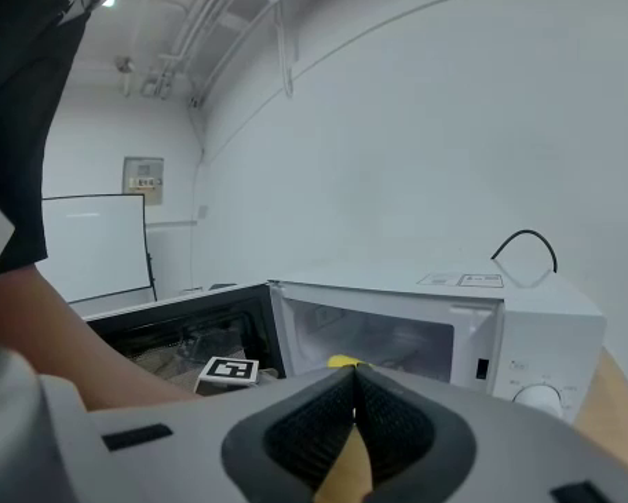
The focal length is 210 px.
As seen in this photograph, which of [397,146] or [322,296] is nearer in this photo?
[322,296]

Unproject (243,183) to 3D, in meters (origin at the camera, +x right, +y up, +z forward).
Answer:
(-0.551, 0.512, 1.569)

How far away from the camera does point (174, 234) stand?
219.8 cm

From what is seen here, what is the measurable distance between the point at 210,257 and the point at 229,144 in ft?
3.794

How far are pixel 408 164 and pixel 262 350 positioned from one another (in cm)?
73.7

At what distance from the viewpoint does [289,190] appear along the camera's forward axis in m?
1.167

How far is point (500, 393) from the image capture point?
0.321 feet

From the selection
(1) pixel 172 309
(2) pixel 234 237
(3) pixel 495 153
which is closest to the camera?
(1) pixel 172 309

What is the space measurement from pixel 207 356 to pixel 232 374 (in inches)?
3.75

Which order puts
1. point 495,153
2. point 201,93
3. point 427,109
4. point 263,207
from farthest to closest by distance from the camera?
1. point 201,93
2. point 263,207
3. point 427,109
4. point 495,153

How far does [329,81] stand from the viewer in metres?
0.911

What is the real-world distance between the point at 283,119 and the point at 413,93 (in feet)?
2.686

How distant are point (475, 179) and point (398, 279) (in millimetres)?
561

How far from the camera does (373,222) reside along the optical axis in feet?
2.649

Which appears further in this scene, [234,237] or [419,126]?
[234,237]

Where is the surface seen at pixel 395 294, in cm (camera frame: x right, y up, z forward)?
(8.1, -4.3, 19.4)

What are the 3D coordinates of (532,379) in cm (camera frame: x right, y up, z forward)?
(15.0, -9.3, 8.1)

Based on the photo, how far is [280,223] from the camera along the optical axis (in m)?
1.256

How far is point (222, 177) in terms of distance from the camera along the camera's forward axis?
1.861 meters

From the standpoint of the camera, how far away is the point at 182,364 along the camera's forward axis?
0.255 metres

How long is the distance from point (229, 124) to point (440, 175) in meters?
1.906

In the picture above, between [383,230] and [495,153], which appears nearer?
[495,153]

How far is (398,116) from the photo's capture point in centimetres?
68.3
